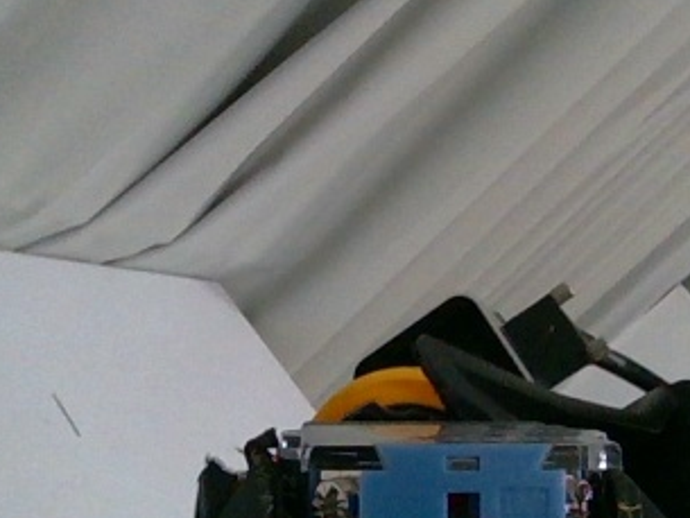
Figure out whether pixel column 268, row 354 or pixel column 632, row 430 is nearer the camera. Tell me briefly. That would be pixel column 632, row 430.
how far away is pixel column 351, row 514 from the camera in this shot
Report lengths in centimetres. Tell me briefly. The depth is 8.5 cm.
From the camera, how far is pixel column 634, row 12? Report lengths in centimetres. Tell me briefly. I'd say 91.9 cm.
How far is pixel column 390, row 159 from me, looking through this camera? Report lengths in centimetres. Tell me briefly. It's about 97.2 cm away.
